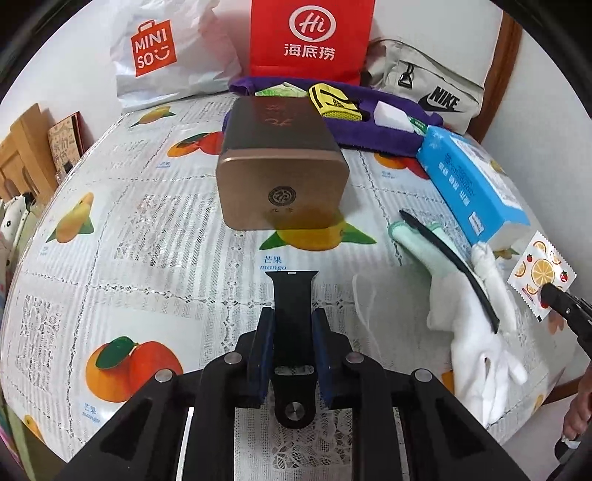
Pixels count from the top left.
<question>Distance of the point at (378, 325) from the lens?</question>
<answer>Roughly 0.134m from the viewpoint.</answer>
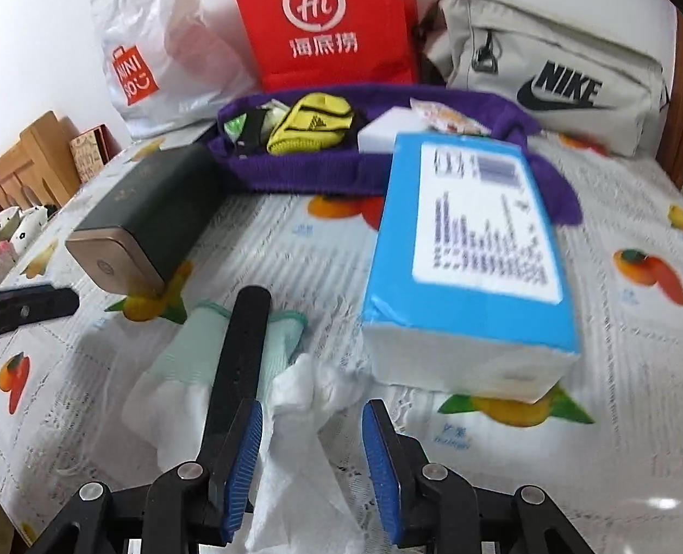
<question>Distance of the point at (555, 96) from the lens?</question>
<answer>Roughly 0.307m from the viewpoint.</answer>
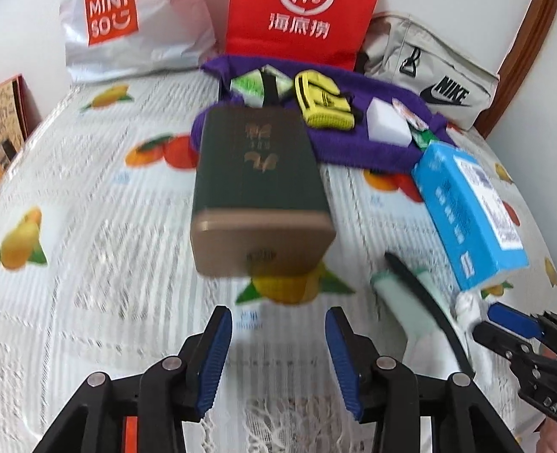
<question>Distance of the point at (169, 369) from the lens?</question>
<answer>Roughly 0.069m from the viewpoint.</answer>
